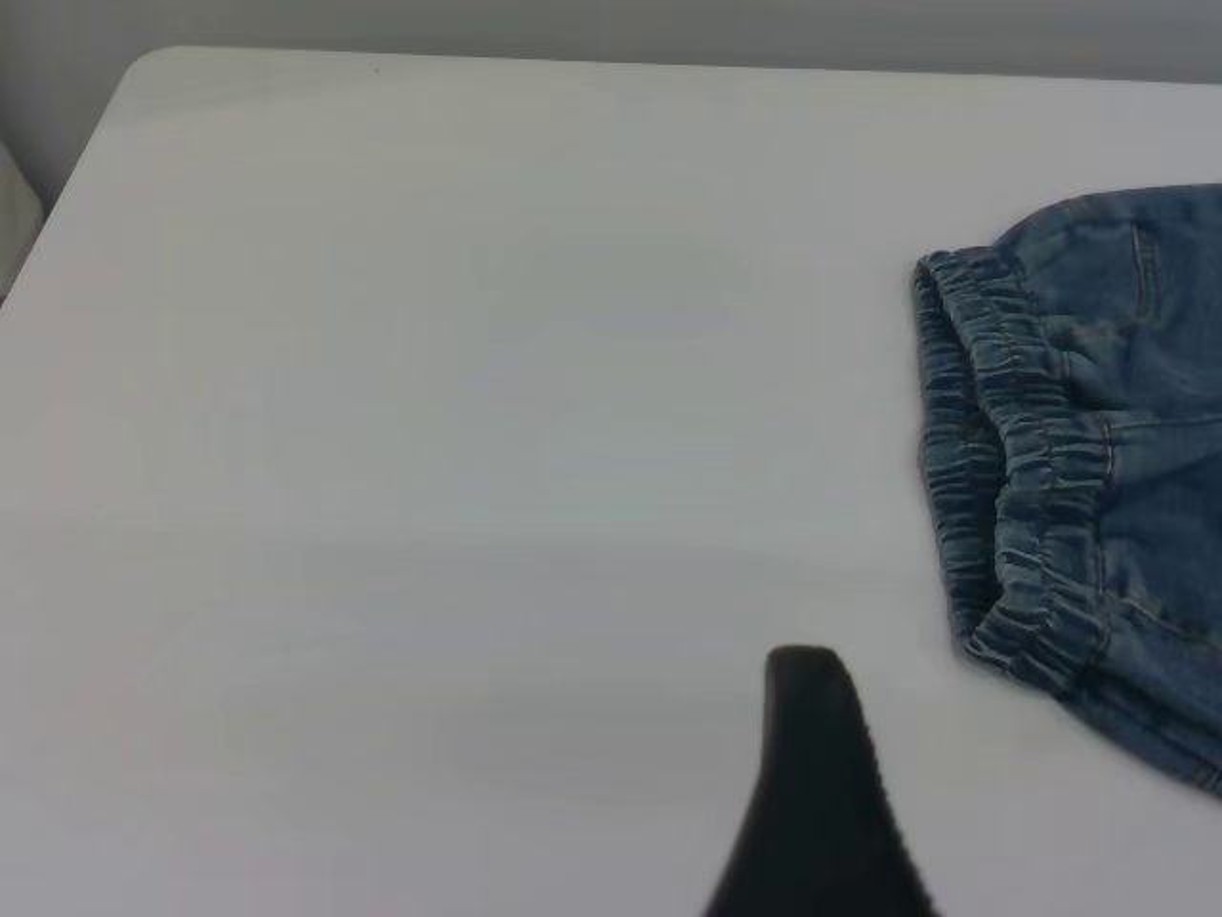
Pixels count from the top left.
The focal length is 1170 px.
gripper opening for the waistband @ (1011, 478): 3.0 inches
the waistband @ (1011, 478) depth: 20.2 inches
